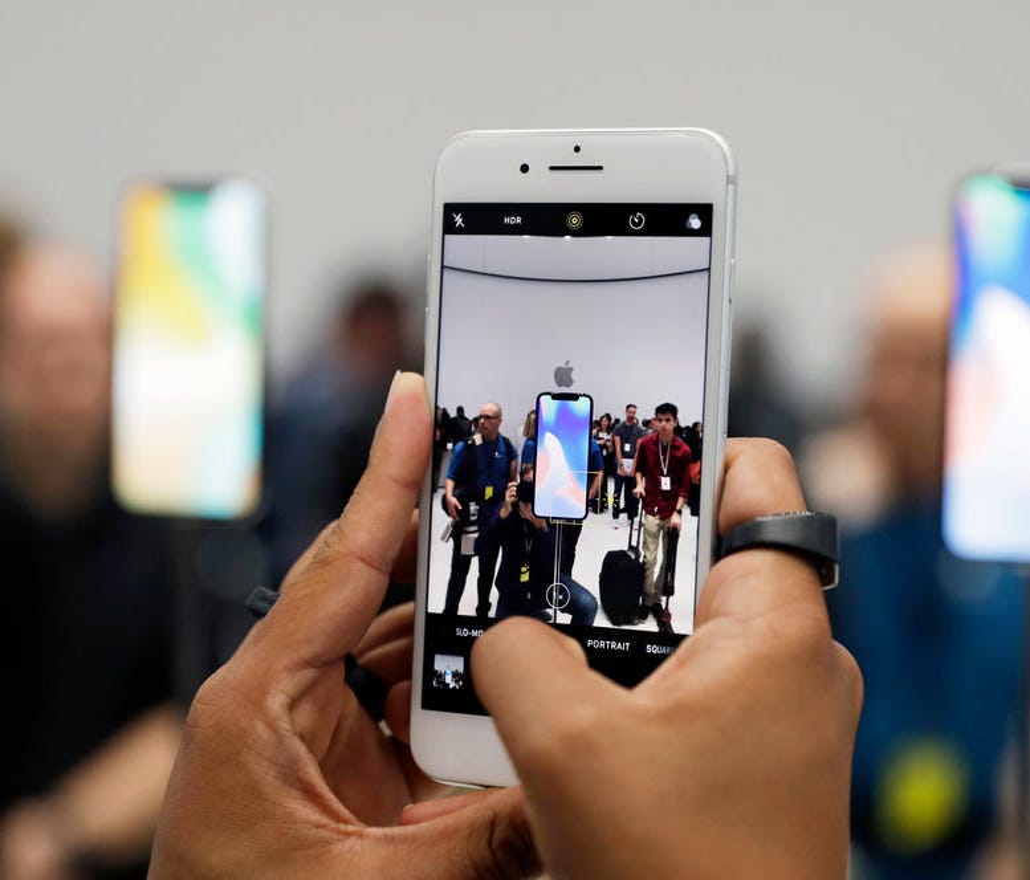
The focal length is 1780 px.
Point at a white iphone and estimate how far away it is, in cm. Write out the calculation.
Position in the image: (522, 383)
Opposite edges: (507, 781), (613, 134)
Size in the image = √((613 - 507)² + (781 - 134)²) = 656 px
Physical size ≈ 15.8 cm
Depth = focal length · physical size / size in the image = 1780 · 15.8 / 656 = 42.9 cm
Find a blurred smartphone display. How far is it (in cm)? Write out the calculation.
Position in the image: (191, 349)
Opposite edges: (186, 516), (194, 184)
Size in the image = √((194 - 186)² + (516 - 184)²) = 332 px
Physical size ≈ 13.8 cm
Depth = focal length · physical size / size in the image = 1780 · 13.8 / 332 = 74.0 cm
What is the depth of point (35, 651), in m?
0.654
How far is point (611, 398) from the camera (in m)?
0.423
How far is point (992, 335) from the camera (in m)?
0.597
